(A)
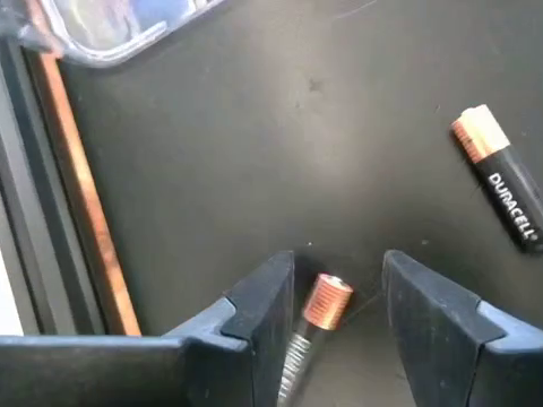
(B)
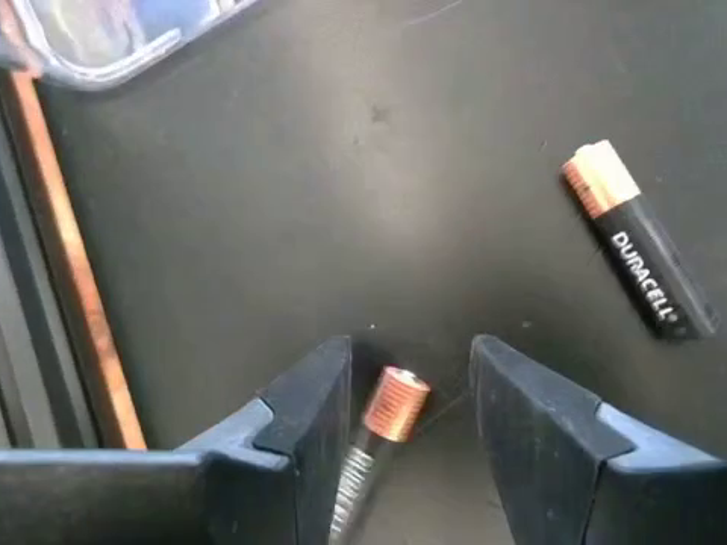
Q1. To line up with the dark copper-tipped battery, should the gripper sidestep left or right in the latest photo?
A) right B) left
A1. A

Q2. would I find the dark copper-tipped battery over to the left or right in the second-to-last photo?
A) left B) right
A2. B

